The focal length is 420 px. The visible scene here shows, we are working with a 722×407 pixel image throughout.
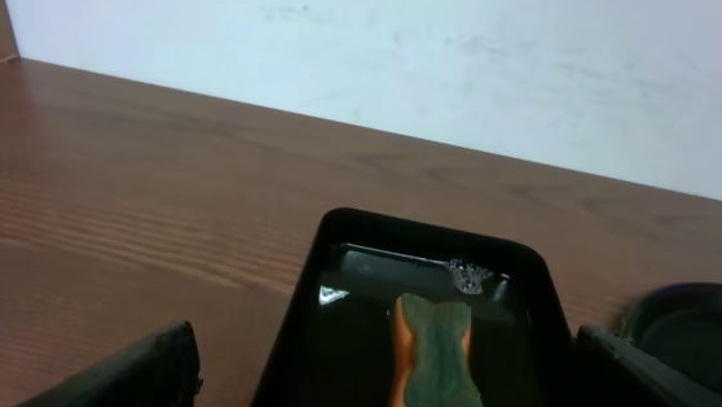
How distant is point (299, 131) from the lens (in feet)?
1.86

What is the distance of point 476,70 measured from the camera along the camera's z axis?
21.59 inches

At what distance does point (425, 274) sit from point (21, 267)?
0.976ft

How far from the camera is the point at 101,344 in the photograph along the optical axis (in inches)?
10.48

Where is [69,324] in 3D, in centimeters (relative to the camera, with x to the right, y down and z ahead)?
(-18.3, 7.6, 27.4)

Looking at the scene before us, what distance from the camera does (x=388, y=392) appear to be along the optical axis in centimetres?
26.2

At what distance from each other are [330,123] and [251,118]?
109mm

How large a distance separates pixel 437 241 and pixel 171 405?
28.8cm

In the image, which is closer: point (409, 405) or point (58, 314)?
point (409, 405)

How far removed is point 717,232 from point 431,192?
15.16 inches

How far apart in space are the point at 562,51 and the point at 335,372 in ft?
1.58

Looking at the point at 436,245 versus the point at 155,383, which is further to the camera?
the point at 436,245

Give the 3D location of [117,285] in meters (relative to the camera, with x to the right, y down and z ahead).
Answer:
(-0.172, 0.058, 0.306)

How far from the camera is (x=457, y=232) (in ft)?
1.16

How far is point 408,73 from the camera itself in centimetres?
56.2

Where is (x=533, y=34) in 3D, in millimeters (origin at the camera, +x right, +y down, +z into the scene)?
(219, -214, 515)

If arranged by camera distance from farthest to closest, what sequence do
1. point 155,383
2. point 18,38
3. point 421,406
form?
point 18,38 > point 421,406 > point 155,383

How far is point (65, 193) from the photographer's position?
382 millimetres

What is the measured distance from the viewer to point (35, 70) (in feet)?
1.95

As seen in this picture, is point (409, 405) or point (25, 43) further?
point (25, 43)

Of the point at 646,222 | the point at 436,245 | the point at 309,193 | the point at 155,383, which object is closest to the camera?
the point at 155,383

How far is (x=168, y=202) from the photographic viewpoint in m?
0.39

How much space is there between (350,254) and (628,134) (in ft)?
1.51
